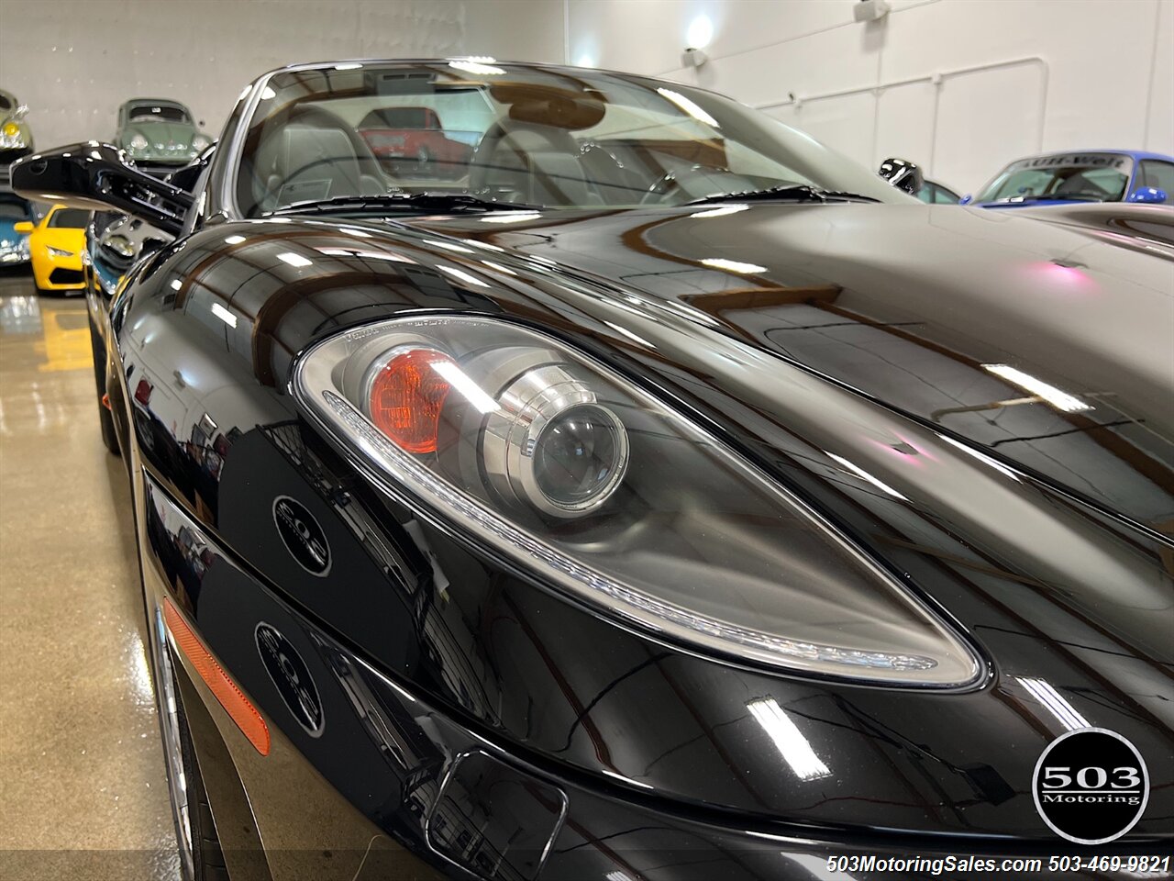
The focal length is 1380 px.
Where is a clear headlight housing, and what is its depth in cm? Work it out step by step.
Location: (616, 499)
Edge pixels: (311, 349), (978, 678)
Size in pixels = √((978 − 311)² + (678 − 349)²) = 744 px
True size ≈ 59.6 cm
Depth = focal length × true size / size in pixels = 1380 × 59.6 / 744 = 110.5 cm
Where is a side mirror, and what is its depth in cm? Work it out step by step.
Location: (101, 184)
Edge pixels: (15, 162), (191, 206)
Size in pixels = √((191 − 15)² + (206 − 162)²) = 181 px
True size ≈ 26.2 cm
Depth = focal length × true size / size in pixels = 1380 × 26.2 / 181 = 199.8 cm
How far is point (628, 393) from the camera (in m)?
1.154
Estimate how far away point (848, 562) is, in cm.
107.6
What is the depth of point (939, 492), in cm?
111.8
